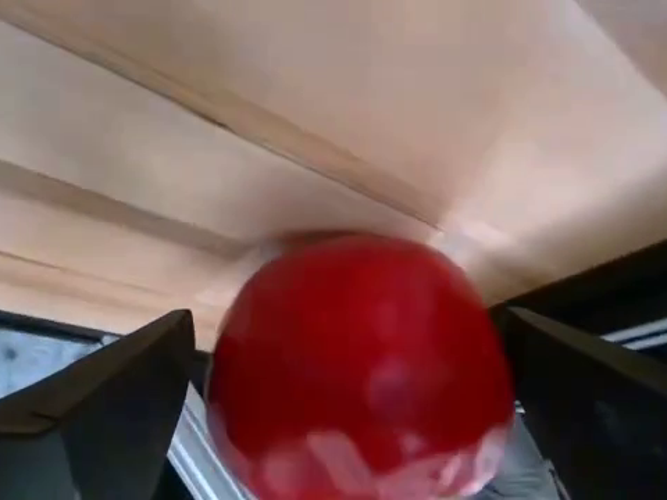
Pixel (x=191, y=339) further away than pixel (x=241, y=38)?
yep
I want to know how far pixel (x=570, y=329) is from the camera.
It's roughly 4 inches from the lens.
If I'm looking through this camera, how far away is pixel (x=492, y=257)?
It's roughly 5 inches from the lens.
